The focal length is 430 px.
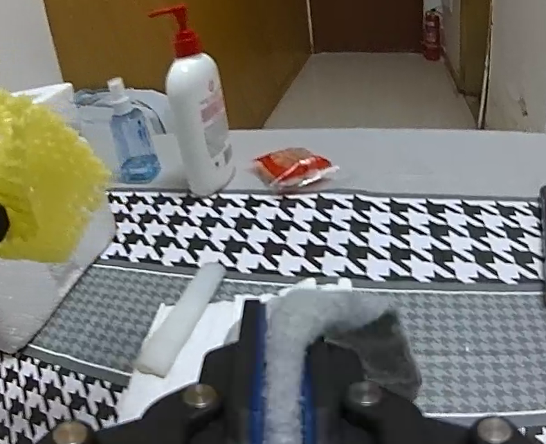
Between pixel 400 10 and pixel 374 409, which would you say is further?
pixel 400 10

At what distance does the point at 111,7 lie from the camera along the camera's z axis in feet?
4.469

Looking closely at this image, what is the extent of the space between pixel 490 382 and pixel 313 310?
0.196 metres

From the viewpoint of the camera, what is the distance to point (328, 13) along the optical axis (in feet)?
11.525

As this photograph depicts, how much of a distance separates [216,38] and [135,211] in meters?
1.524

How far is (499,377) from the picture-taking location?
230mm

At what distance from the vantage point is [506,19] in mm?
1427

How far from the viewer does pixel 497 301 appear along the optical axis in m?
0.281

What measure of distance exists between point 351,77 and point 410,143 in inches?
111.63

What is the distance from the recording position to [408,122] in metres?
2.328

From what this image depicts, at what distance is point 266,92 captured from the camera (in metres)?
2.500

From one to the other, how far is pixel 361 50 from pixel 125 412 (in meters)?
3.926

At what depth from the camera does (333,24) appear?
11.682 ft

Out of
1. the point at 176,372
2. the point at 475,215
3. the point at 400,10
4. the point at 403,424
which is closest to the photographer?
the point at 403,424

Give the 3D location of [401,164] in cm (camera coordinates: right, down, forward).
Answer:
(14.4, -6.3, 45.5)

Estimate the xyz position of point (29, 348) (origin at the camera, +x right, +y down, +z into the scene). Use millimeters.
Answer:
(-201, 106, 298)

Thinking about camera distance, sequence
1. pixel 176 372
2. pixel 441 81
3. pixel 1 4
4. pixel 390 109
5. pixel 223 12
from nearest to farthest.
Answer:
pixel 176 372, pixel 1 4, pixel 223 12, pixel 390 109, pixel 441 81

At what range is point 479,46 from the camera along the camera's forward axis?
234.7cm

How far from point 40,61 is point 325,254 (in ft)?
5.355

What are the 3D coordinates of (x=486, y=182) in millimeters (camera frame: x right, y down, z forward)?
(225, -40, 408)

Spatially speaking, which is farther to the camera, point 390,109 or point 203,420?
point 390,109

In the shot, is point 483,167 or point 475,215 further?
point 483,167

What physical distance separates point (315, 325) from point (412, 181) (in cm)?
35.7
